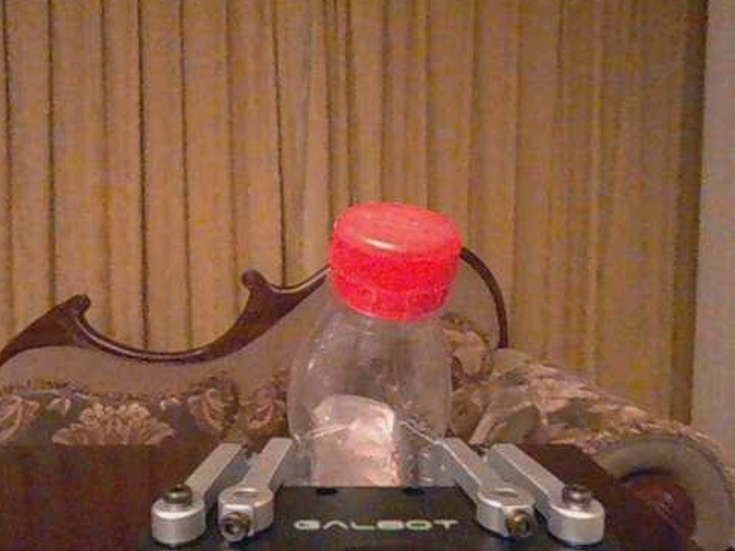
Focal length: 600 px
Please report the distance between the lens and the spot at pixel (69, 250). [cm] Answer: Its depth is about 234 cm.
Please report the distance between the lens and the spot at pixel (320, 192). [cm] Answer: Its depth is about 239 cm.
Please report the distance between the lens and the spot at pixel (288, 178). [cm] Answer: Its depth is about 239 cm.
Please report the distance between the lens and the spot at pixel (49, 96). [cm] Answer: Its depth is about 229 cm.
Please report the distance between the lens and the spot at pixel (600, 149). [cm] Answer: Its depth is about 252 cm.
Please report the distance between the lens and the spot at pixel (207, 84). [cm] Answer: Its depth is about 234 cm.
